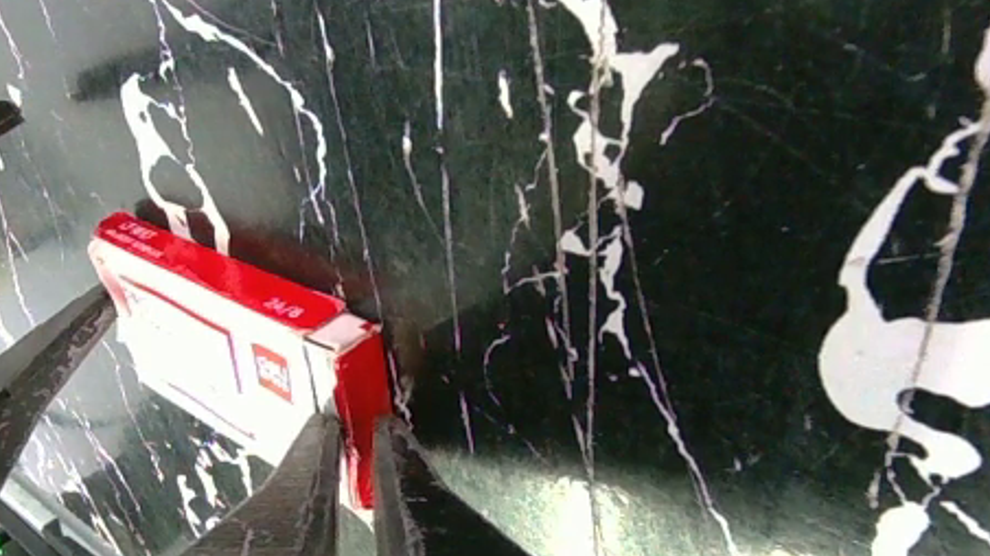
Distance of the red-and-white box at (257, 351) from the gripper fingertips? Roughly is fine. 0.02 m.
